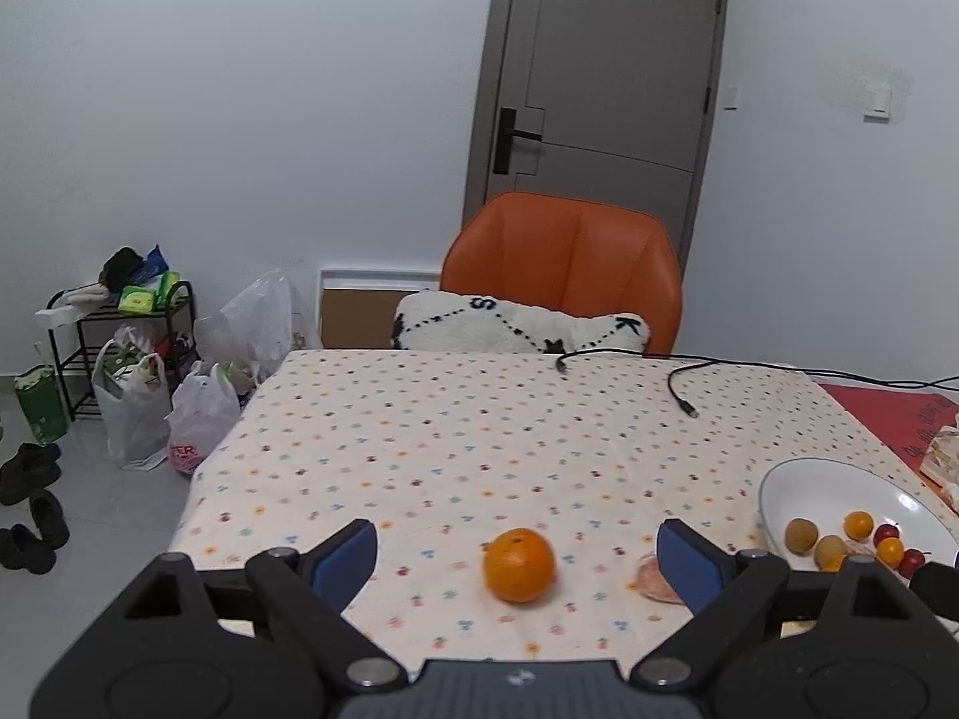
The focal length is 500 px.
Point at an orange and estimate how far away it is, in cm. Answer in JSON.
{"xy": [518, 560], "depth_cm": 26.2}
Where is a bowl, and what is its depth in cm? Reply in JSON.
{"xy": [819, 491], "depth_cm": 36.7}
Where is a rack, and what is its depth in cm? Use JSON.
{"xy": [173, 367], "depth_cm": 142.7}
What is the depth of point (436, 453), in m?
0.394
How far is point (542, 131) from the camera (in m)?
1.532
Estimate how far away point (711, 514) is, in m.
0.363
